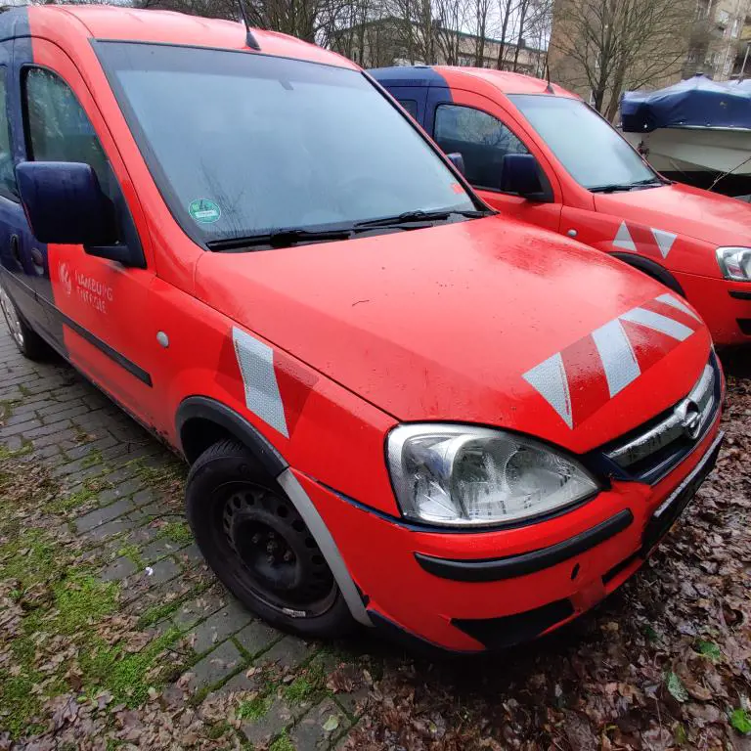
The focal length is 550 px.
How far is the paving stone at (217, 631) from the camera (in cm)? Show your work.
Edges: (194, 648), (245, 612)
Actual span ≈ 23.7 cm
Span in the image = sqrt((245 - 194)^2 + (648 - 612)^2) = 62 px
Distance = focal length * actual span / span in the image = 550 * 23.7 / 62 = 210.2 cm
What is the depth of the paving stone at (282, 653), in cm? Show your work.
Edges: (259, 644), (316, 651)
Actual span ≈ 20.5 cm
Span in the image = sqrt((316 - 259)^2 + (651 - 644)^2) = 57 px
Distance = focal length * actual span / span in the image = 550 * 20.5 / 57 = 197.8 cm
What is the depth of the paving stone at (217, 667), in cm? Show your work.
Edges: (192, 686), (238, 649)
Actual span ≈ 20.4 cm
Span in the image = sqrt((238 - 192)^2 + (686 - 649)^2) = 59 px
Distance = focal length * actual span / span in the image = 550 * 20.4 / 59 = 190.2 cm
